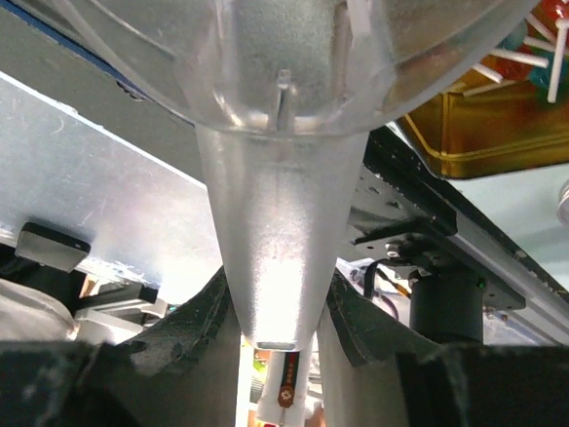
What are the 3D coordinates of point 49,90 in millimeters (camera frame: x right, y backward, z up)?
(-146, -258, 77)

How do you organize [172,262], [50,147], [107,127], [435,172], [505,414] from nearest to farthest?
[505,414]
[435,172]
[107,127]
[50,147]
[172,262]

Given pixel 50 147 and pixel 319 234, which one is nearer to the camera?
pixel 319 234

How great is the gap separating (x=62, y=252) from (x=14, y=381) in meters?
0.573

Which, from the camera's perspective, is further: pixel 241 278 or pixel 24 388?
pixel 241 278

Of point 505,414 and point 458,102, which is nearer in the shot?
point 505,414

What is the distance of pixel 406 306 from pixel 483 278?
13.5cm

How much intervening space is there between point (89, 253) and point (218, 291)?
486 millimetres

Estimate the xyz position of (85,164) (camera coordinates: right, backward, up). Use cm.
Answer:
(-16.2, -33.9, 4.0)

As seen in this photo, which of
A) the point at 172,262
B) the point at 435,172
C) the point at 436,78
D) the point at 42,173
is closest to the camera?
the point at 436,78

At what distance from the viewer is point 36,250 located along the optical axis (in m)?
0.550

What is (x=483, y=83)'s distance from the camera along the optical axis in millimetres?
188

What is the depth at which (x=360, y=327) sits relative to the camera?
8.4cm

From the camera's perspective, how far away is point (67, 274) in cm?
88.3

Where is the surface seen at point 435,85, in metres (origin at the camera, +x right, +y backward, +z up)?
(0.019, -0.054, 0.016)

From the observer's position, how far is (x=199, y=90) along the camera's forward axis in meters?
0.054

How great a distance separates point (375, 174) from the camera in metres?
0.283

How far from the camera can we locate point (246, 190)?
6.6 cm

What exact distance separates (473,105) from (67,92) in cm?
23.2

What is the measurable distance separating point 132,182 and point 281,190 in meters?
0.318

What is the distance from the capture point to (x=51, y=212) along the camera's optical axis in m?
0.456

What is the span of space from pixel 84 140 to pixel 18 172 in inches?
4.71

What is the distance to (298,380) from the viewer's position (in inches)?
28.25
